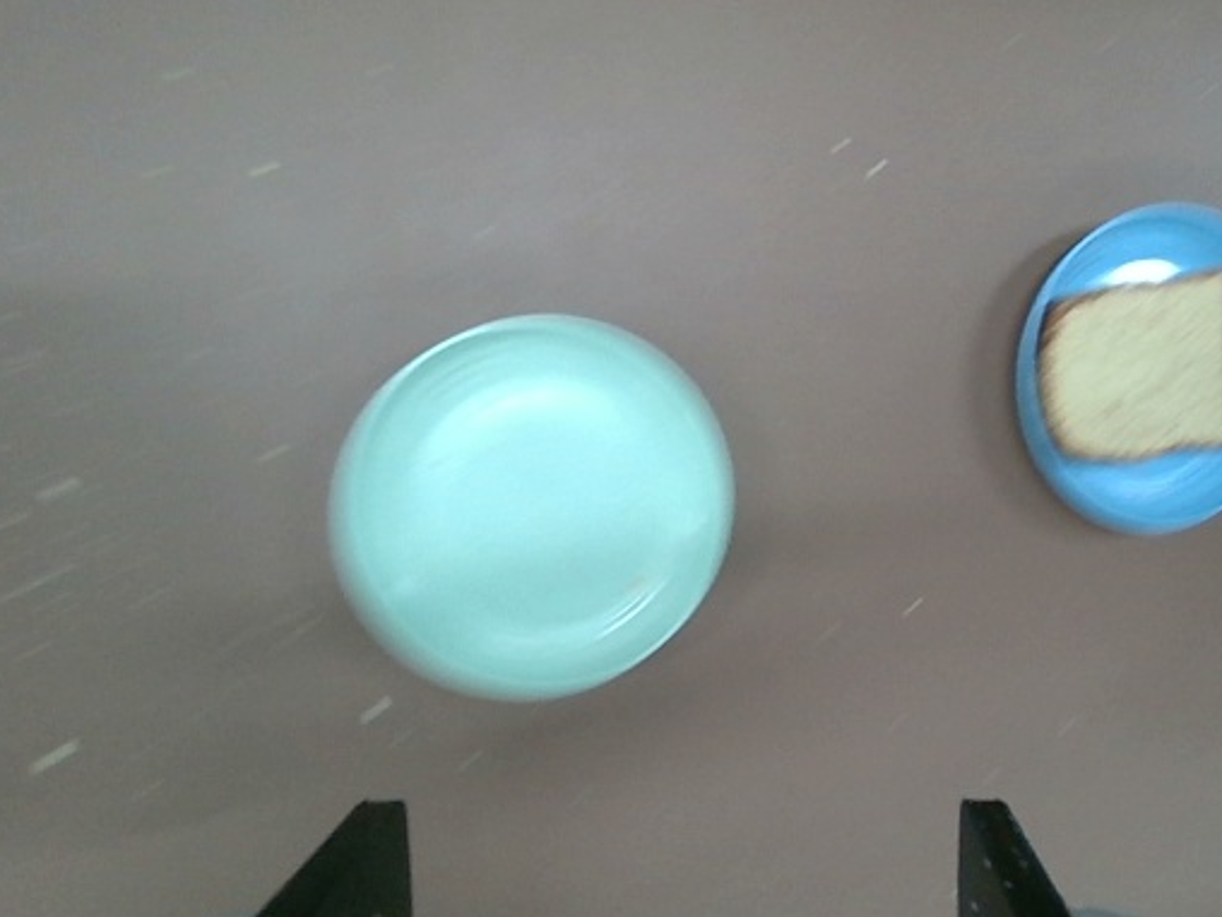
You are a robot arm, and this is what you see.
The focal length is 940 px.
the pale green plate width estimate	21.8 cm
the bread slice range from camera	57.5 cm
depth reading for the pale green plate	50.8 cm
